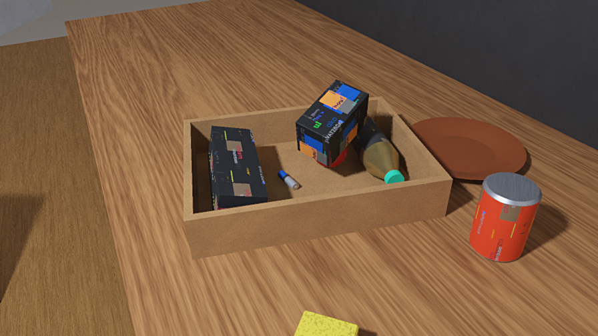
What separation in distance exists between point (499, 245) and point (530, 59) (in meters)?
0.516

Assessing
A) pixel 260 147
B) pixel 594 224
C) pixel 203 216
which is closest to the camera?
pixel 203 216

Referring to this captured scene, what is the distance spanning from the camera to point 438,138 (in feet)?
2.985

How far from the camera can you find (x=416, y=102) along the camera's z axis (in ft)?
3.462

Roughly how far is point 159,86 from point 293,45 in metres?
0.457

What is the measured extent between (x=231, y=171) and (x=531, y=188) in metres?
0.428

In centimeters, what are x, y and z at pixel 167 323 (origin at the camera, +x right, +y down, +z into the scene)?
(-16.6, 19.6, 56.4)

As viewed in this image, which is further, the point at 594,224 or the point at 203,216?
the point at 594,224

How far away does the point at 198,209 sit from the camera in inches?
29.16

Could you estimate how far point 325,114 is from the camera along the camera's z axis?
2.405ft

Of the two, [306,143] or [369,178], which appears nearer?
[306,143]

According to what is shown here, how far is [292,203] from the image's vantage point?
0.637 metres

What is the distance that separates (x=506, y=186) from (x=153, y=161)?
24.68 inches

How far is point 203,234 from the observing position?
63.1cm

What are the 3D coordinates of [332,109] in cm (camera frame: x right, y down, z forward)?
(5.5, -9.8, 73.9)

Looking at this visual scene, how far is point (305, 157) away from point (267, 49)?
62.6cm

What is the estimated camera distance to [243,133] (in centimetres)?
80.7

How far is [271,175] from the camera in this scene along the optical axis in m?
0.818

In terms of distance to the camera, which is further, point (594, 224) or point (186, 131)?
point (186, 131)

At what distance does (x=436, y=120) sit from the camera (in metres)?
0.939

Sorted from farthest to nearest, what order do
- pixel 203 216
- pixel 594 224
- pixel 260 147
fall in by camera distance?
pixel 260 147 > pixel 594 224 > pixel 203 216

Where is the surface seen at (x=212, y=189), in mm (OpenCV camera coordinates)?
(-140, 35, 724)

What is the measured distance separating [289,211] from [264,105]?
1.570 feet
